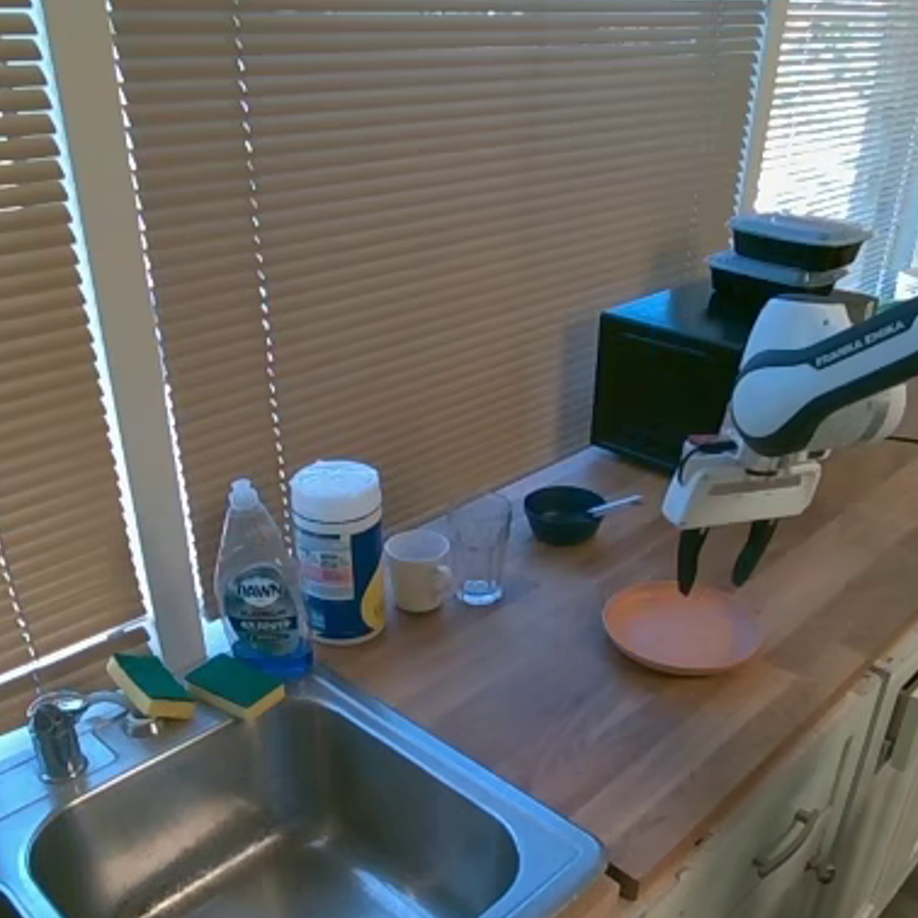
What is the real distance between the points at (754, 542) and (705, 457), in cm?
16.5
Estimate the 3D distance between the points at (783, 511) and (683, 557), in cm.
12.7
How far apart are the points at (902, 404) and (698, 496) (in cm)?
21.6
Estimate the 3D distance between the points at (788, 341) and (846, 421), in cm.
11.8
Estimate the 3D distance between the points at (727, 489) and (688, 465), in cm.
6.3
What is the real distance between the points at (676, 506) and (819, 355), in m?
0.249
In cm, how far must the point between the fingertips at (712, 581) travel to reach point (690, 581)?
5.1
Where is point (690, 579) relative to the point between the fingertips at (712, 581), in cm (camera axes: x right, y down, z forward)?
-3.7, -0.3, -3.8
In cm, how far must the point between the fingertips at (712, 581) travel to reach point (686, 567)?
6.0
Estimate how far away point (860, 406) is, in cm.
91.7
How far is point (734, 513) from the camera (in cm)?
109.7
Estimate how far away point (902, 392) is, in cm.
93.8
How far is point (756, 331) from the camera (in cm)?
101.2
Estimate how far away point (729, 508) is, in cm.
109.0
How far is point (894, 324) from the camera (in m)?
0.801
